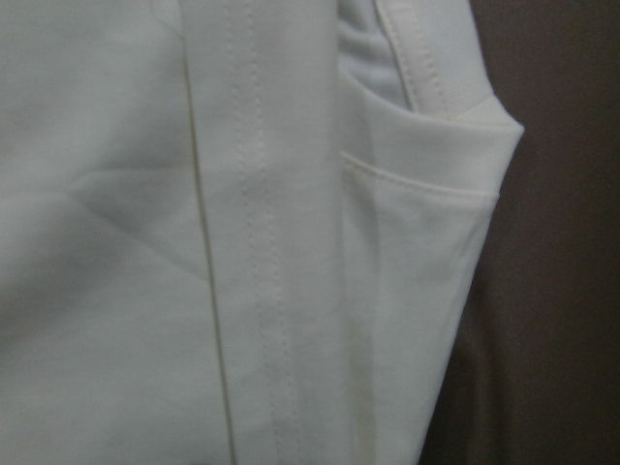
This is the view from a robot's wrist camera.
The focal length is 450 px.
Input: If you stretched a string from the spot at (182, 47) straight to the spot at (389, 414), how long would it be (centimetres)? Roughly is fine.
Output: Approx. 13 cm
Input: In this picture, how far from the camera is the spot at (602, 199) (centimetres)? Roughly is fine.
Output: Approx. 15 cm
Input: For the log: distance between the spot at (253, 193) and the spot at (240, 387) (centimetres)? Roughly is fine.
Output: Approx. 6 cm
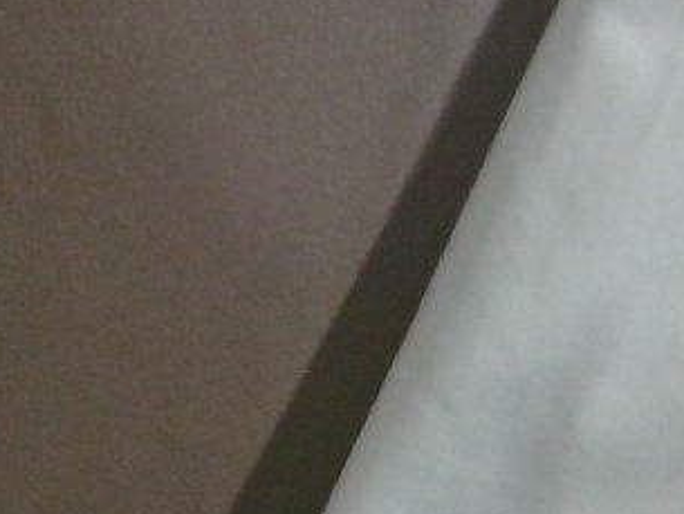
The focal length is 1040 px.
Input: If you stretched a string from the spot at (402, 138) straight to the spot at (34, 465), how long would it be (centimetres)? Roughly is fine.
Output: Approx. 7 cm
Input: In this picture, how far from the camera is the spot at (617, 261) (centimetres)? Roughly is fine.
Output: Approx. 17 cm
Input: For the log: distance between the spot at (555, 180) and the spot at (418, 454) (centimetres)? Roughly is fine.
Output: Approx. 5 cm
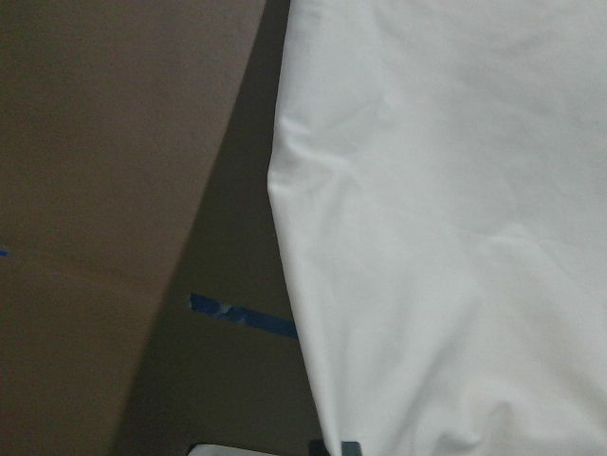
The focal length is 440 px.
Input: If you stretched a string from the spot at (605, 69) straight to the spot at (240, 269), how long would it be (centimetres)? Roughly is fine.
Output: Approx. 28 cm
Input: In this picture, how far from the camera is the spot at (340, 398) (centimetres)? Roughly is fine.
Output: Approx. 19 cm
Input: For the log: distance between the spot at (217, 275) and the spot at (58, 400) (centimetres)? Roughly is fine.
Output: Approx. 11 cm
